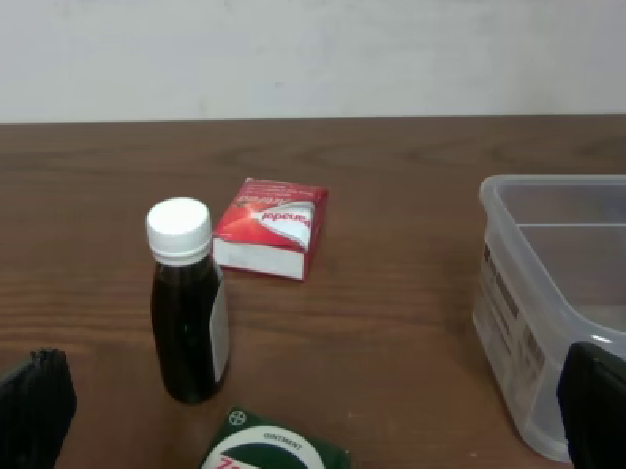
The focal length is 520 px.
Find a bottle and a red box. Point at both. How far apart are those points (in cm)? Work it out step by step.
Bottle: pixel (190, 294), depth ≈ 24.9 cm
Red box: pixel (266, 231), depth ≈ 36.6 cm
Gap across the image ≈ 3.5 cm
Depth gap = 36.6 − 24.9 = 11.7 cm
Total distance = √(gap across the image² + depth gap²) = √(3.5² + 11.7²) = 12.2 cm
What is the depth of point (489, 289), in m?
0.295
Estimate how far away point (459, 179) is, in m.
0.504
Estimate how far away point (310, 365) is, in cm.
30.8
